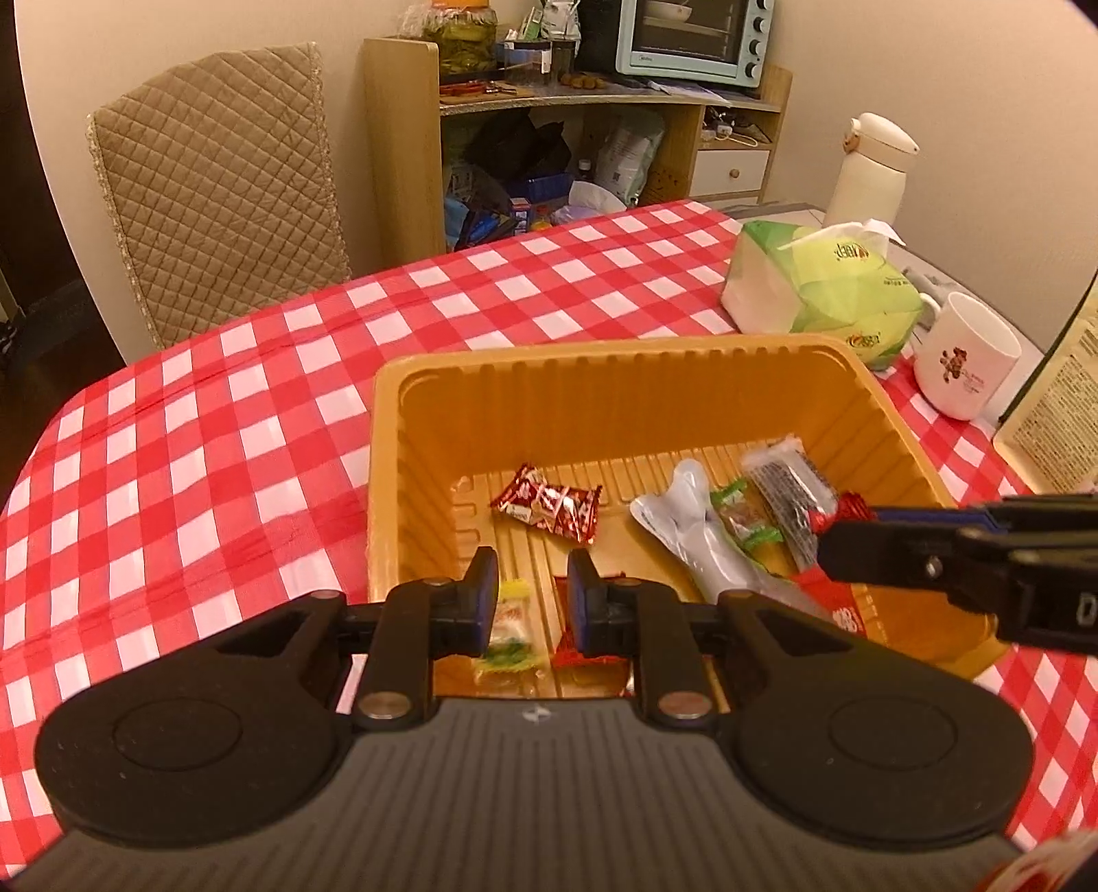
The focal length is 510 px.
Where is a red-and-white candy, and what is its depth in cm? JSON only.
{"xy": [546, 505], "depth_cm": 24.9}
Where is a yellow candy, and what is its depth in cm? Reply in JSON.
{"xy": [508, 632], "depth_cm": 20.5}
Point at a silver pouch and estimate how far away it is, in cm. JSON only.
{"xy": [707, 549], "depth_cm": 22.3}
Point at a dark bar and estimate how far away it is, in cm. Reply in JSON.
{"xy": [790, 490], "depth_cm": 25.0}
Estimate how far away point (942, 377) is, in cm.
31.4
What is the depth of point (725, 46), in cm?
87.4
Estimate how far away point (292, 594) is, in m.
0.221
